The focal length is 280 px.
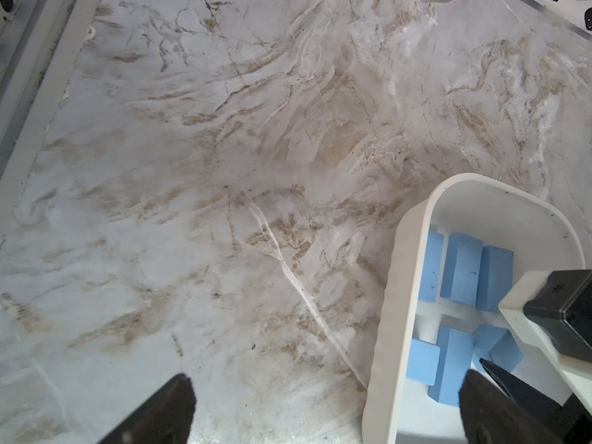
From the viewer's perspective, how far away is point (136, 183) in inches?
9.05

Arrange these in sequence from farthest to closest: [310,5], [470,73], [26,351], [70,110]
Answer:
1. [470,73]
2. [310,5]
3. [70,110]
4. [26,351]

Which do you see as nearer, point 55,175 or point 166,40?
point 55,175

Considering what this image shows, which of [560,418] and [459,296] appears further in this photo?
[459,296]

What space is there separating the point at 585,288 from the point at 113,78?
33.7 centimetres

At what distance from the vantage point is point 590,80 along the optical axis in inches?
13.46

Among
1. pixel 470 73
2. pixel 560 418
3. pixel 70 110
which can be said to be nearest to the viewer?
pixel 560 418

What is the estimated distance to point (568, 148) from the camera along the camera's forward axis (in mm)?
316

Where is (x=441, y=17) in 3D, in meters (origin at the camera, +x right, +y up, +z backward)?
(0.170, 0.222, -0.308)

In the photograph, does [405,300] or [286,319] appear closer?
[405,300]

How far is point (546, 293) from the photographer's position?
132mm

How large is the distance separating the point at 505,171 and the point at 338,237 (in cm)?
21.6

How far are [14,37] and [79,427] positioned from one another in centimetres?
30.0

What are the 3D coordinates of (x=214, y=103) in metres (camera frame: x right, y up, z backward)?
(-0.067, 0.094, -0.249)

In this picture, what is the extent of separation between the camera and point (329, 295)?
0.784 feet

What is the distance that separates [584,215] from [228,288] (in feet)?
1.376

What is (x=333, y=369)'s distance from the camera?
0.230 metres

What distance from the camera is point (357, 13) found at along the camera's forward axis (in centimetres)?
28.8

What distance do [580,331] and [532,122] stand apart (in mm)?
297

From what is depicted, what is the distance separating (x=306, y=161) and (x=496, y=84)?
25.8 cm

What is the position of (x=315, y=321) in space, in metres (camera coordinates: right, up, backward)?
(0.017, -0.079, -0.234)

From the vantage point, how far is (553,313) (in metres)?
0.121

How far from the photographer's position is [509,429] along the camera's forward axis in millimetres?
61
